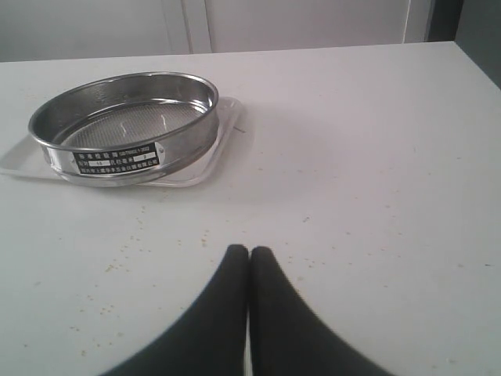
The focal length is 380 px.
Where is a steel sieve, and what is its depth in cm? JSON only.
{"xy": [117, 153], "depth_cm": 37.0}
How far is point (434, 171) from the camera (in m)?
0.385
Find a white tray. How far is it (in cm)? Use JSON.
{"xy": [222, 129], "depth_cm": 47.8}
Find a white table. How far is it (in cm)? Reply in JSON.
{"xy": [353, 196], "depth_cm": 36.8}
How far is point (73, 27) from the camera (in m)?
0.852
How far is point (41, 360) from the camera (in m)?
0.264
